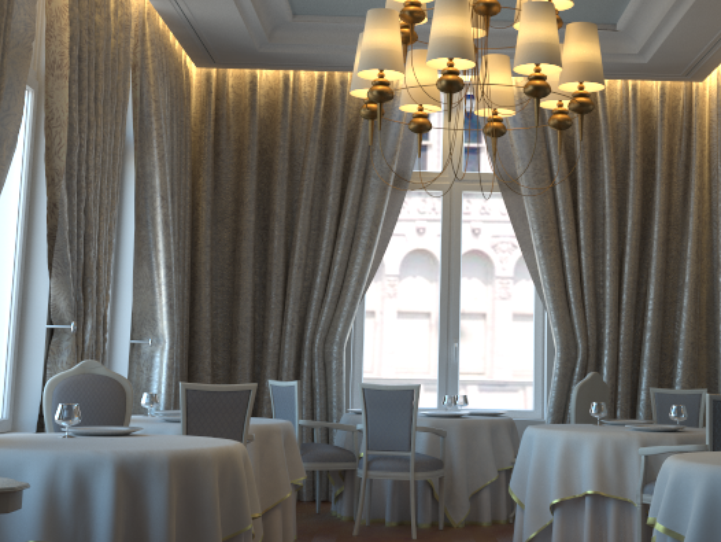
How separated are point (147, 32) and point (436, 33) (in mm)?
4460

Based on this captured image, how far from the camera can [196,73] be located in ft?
39.5

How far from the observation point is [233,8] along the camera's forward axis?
979cm

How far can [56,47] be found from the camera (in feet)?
25.2

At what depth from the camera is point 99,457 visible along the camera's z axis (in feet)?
18.1

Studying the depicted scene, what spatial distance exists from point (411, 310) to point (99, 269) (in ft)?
33.9

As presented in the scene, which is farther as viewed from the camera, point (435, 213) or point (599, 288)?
point (435, 213)

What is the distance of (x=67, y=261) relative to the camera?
26.1 feet

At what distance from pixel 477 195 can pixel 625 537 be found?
10.9 m

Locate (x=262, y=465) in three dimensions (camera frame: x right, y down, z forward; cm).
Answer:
(-65, 130, 837)

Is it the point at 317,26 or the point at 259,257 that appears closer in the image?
the point at 317,26

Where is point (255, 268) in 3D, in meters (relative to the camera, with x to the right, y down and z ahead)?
(-1.00, -0.03, 11.85)

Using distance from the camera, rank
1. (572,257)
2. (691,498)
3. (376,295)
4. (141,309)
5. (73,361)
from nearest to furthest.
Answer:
(691,498) < (73,361) < (141,309) < (572,257) < (376,295)

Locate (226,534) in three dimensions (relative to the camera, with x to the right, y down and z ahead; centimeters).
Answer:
(-63, 124, 595)

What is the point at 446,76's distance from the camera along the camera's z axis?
6147 mm

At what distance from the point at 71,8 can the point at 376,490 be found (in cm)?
452

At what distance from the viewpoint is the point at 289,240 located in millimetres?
11860

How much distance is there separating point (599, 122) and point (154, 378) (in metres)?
4.82

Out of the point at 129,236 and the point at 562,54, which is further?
the point at 129,236

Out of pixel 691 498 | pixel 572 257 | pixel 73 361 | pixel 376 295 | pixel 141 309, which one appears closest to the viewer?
pixel 691 498

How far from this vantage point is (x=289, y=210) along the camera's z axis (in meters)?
11.9

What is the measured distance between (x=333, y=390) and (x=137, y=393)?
1.84m

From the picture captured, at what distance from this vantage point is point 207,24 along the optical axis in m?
10.3
